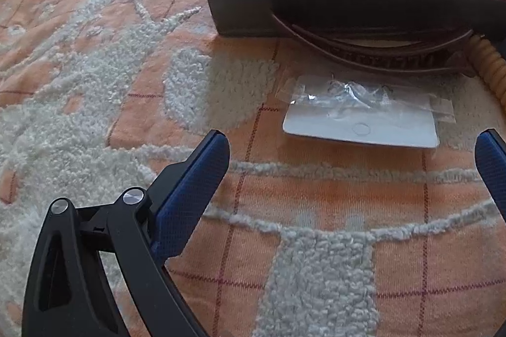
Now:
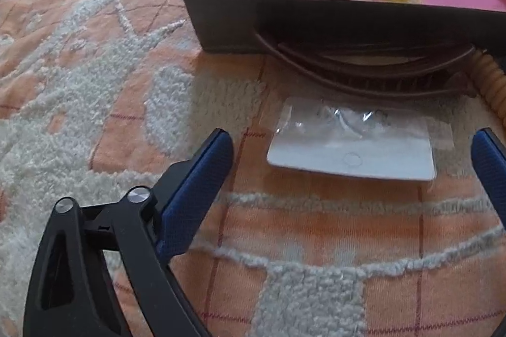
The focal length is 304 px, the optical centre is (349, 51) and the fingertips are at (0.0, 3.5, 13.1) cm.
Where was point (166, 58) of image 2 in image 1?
[183, 41]
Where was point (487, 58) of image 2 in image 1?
[485, 42]
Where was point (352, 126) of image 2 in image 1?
[361, 98]
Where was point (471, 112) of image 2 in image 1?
[470, 91]
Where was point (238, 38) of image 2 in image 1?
[253, 22]
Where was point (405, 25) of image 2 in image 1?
[408, 10]
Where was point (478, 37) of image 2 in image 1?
[476, 23]
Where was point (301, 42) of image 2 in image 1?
[312, 25]
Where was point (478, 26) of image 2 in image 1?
[476, 14]
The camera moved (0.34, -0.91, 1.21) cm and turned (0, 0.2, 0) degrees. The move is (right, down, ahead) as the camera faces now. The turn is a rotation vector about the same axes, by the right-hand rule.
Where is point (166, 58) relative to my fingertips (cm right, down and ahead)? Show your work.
Same point in image 1: (183, 41)
Lens distortion: too large to triangulate
Depth by eye ≈ 14.0 cm
Right of the camera ≈ -9.7 cm
Down from the camera ≈ 0.4 cm
Offset = (right, down, depth) − fingertips = (-9.7, 0.4, 14.0) − (0.0, 3.5, 13.1) = (-9.7, -3.1, 0.9) cm
Between the fingers? no
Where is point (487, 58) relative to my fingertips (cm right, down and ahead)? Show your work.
Same point in image 1: (485, 42)
Lens distortion: too large to triangulate
Depth by eye ≈ 15.3 cm
Right of the camera ≈ 7.5 cm
Down from the camera ≈ 0.4 cm
Offset = (right, down, depth) − fingertips = (7.5, 0.4, 15.3) − (0.0, 3.5, 13.1) = (7.5, -3.1, 2.2) cm
Between the fingers? no
